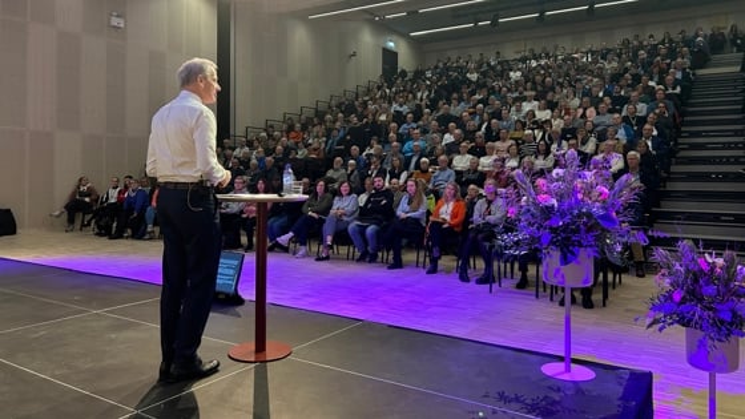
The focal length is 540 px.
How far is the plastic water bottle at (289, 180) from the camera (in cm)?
286.3
